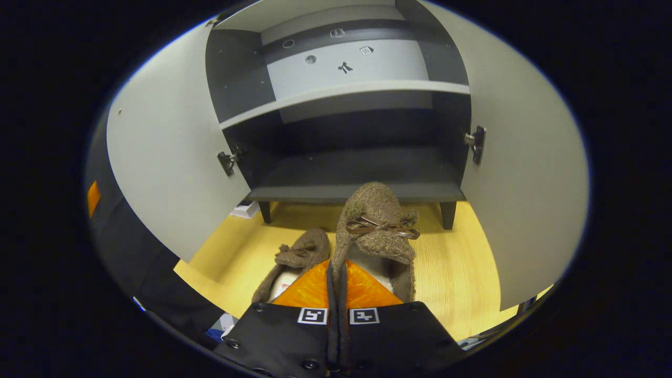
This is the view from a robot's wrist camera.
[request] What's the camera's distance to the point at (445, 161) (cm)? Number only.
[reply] 31.5
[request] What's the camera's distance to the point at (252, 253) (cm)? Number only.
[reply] 32.5
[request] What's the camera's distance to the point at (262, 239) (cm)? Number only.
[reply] 36.2
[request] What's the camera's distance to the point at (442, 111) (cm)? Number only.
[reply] 28.7
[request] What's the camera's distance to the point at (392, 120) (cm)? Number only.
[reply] 42.2
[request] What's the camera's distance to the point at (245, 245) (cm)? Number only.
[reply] 34.9
